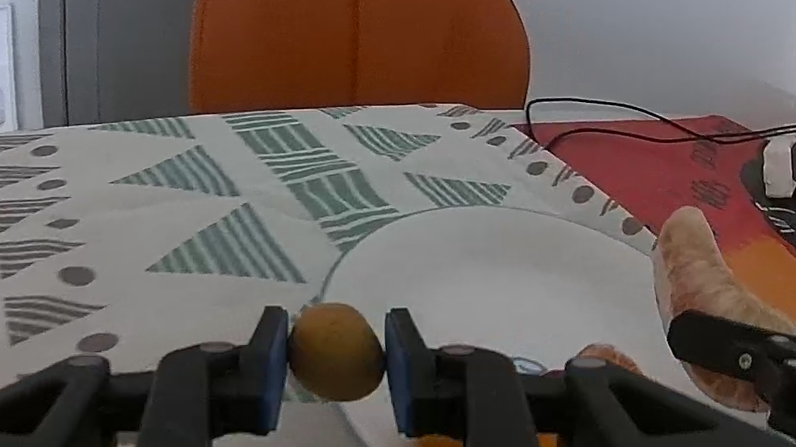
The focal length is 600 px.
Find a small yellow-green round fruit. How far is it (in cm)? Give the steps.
Pixel: (335, 353)
Edge pixels: (336, 303), (336, 401)
Span in pixels = 401 - 303 = 98 px
Physical span ≈ 2.3 cm
Distance from the camera = focal length × physical span / span in pixels = 600 × 2.3 / 98 = 14.1 cm
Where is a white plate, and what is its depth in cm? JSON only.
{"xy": [527, 284], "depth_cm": 29.6}
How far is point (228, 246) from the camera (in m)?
0.312
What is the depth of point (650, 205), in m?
0.449
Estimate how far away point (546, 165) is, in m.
0.437
